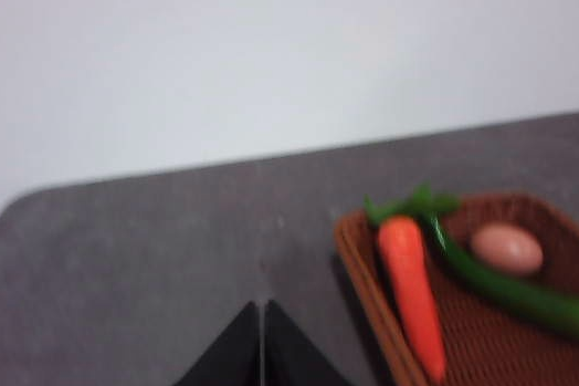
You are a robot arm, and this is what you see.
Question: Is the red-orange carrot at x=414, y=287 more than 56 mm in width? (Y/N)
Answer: N

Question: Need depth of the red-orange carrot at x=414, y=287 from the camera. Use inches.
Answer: 16

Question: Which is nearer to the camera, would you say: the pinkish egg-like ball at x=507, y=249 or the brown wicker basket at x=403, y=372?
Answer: brown wicker basket

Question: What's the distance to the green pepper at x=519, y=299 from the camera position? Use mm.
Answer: 389

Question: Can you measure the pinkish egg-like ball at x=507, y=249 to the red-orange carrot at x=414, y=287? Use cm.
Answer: 10

